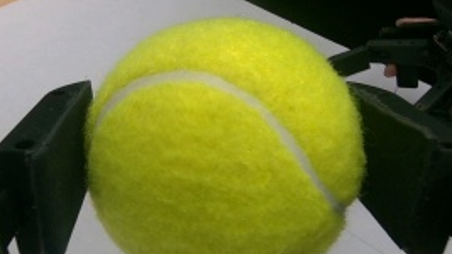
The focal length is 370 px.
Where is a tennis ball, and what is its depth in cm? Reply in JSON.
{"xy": [226, 156], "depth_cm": 7.5}
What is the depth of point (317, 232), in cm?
8.3
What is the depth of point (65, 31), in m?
0.382
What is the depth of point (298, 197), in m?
0.078
